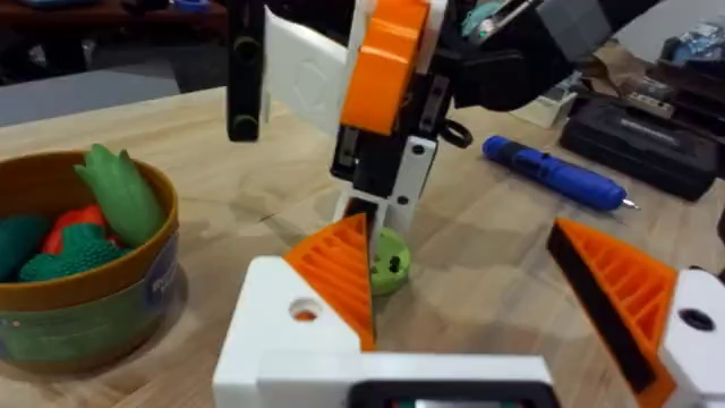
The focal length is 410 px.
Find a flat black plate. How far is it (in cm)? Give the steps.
Pixel: (245, 68)
Edge pixels: (228, 71), (264, 71)
Size in pixels = 264 - 228 = 36 px
True size ≈ 2.1 cm
Depth = focal length × true size / size in pixels = 410 × 2.1 / 36 = 23.9 cm
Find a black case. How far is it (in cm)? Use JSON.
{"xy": [646, 143], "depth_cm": 65.1}
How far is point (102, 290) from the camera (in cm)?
22.6
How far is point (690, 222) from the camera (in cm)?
57.4
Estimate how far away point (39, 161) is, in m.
0.28
